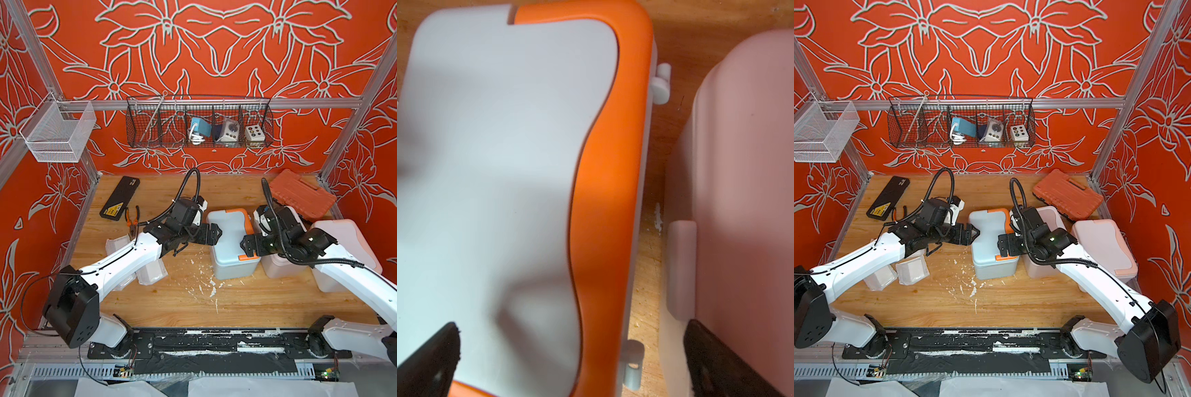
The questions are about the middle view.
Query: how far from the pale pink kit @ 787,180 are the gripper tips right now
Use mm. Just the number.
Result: 104
